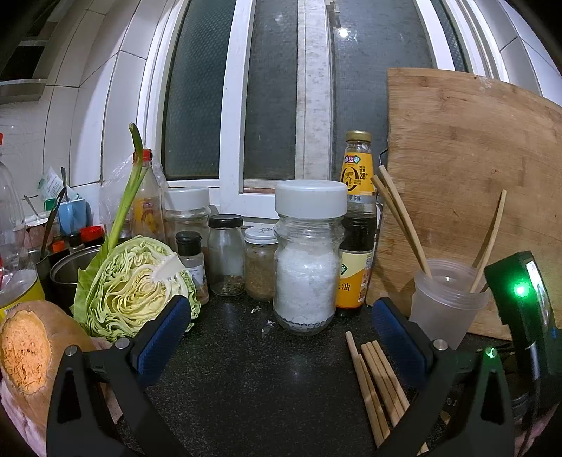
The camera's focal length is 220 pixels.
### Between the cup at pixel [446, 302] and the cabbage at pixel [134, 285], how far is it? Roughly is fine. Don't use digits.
Thirty-two centimetres

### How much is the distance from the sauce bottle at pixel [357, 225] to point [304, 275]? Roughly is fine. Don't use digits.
Nine centimetres

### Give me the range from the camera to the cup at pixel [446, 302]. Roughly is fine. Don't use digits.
Fourteen centimetres

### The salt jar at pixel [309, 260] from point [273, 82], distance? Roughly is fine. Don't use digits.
Thirty-one centimetres

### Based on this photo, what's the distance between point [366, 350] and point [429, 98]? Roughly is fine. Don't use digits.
Thirty-five centimetres

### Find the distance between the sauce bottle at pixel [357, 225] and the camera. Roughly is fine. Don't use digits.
Twenty-four centimetres

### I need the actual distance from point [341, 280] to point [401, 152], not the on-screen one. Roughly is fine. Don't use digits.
Twenty centimetres

